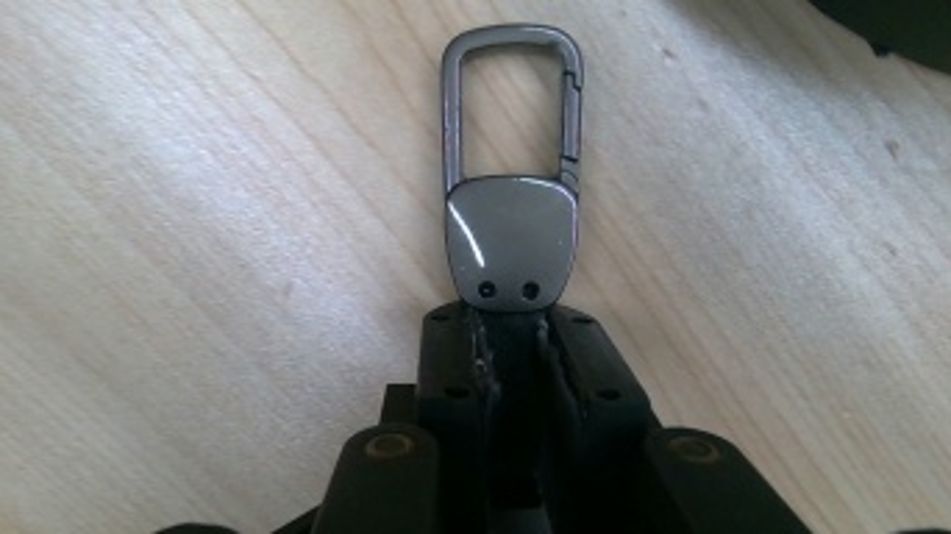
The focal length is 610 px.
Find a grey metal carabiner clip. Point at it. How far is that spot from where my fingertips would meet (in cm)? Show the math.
Where the fingertips would meet: at (502, 368), depth ≈ 11.2 cm
Grey metal carabiner clip: at (510, 229), depth ≈ 8.3 cm
Ahead = object depth − fingertip depth = 8.3 − 11.2 = -2.9 cm
Right of the fingertips ≈ -0.1 cm
Down from the fingertips ≈ -2.1 cm
Distance = √(ahead² + right² + down²) = √((-2.9)² + (-0.1)² + (-2.1)²) = 3.6 cm
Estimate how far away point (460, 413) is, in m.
0.07
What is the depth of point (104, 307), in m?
0.11
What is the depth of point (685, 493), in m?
0.06
